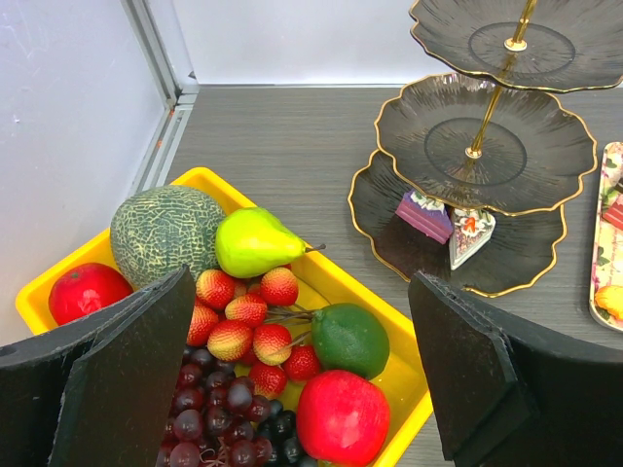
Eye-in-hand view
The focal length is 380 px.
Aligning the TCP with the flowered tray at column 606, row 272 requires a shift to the right.
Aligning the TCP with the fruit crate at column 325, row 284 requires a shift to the right.
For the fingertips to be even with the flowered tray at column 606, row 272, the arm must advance 156 mm.
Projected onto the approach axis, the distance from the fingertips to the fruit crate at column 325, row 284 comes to 136 mm.
